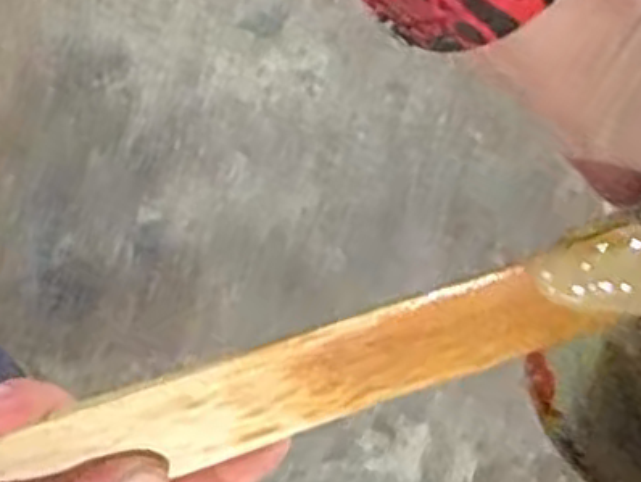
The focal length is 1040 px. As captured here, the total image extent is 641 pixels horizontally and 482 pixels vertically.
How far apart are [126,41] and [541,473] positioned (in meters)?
0.780

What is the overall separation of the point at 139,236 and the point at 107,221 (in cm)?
4.5

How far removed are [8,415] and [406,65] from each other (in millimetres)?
1244

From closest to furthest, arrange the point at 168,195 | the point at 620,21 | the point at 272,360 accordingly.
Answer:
the point at 620,21, the point at 272,360, the point at 168,195

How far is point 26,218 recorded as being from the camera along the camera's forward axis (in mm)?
1274

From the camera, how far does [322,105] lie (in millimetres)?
1441

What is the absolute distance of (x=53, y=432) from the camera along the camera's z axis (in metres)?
0.311

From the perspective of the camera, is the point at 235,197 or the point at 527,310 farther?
the point at 235,197

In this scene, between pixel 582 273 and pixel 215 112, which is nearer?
pixel 582 273

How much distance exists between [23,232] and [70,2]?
339 millimetres

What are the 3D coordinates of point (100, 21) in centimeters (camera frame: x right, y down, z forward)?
(-29.9, -29.9, 139.2)

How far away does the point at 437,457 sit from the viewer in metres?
1.311

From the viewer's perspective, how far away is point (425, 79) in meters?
1.489

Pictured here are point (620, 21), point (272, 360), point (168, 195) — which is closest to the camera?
point (620, 21)

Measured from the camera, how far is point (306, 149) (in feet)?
4.627

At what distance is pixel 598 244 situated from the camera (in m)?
0.282

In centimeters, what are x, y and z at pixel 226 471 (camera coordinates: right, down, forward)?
(-2.9, 7.0, 31.7)

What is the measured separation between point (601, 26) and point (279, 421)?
0.141m

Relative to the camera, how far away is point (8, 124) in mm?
1310

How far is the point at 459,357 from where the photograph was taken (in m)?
0.301

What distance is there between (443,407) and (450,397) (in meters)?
0.015

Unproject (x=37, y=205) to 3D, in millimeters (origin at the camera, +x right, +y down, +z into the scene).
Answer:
(-357, -45, 1286)
